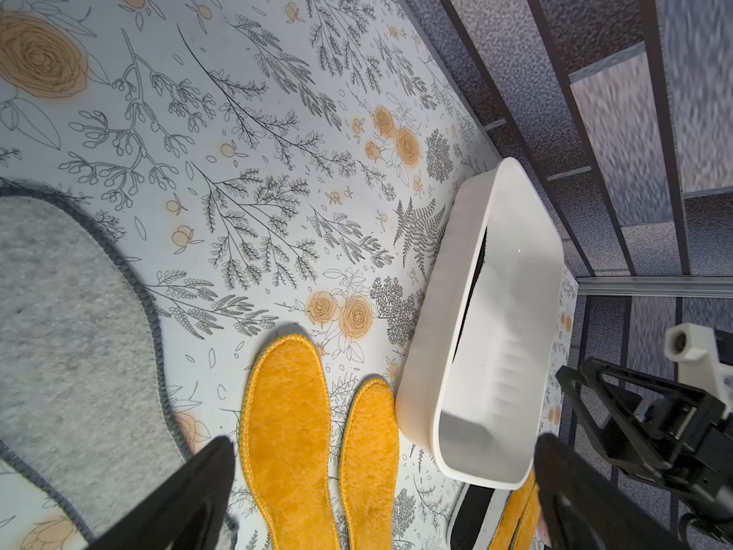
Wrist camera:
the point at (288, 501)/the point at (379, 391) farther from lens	The point at (379, 391)
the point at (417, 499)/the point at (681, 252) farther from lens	The point at (681, 252)
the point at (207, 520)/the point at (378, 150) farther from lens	The point at (378, 150)
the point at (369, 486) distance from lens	30.6 centimetres
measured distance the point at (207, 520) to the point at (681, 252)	87.4 centimetres
